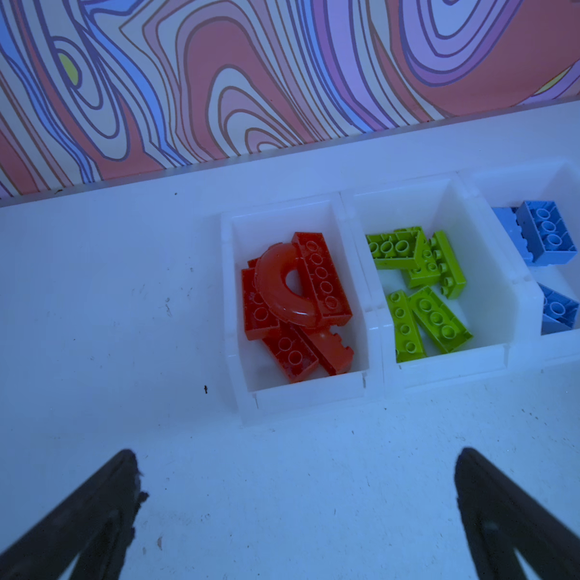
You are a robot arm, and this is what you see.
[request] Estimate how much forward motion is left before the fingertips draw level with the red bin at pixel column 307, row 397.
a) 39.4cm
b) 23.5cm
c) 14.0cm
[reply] c
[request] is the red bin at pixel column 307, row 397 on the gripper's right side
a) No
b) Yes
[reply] b
